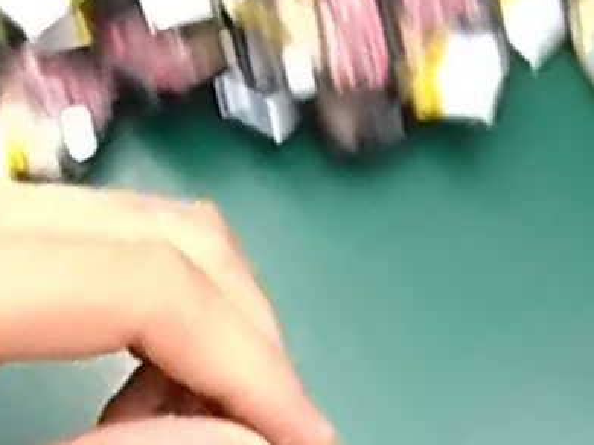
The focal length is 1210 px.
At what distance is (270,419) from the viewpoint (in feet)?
0.647

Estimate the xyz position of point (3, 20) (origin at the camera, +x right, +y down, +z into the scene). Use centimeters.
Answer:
(-7.9, -5.5, 32.9)

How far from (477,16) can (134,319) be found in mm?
167

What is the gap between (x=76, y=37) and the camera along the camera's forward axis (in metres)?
0.327

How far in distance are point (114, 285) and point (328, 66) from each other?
0.142 m

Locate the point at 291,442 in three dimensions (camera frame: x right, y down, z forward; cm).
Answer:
(-0.1, 3.6, 19.9)

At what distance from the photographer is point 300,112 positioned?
1.019ft

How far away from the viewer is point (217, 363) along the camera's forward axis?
0.629 feet

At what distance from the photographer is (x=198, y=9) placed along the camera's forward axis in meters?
0.322

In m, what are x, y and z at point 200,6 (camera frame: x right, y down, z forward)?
(-0.026, -0.058, 0.323)

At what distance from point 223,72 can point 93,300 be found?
14.2 centimetres

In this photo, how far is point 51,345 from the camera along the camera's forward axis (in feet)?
0.603

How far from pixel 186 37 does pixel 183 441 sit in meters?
0.156

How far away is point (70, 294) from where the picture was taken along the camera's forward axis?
182 millimetres

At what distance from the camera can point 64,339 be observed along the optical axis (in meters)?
0.184

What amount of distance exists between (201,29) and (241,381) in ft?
0.494

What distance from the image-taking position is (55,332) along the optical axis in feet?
0.600
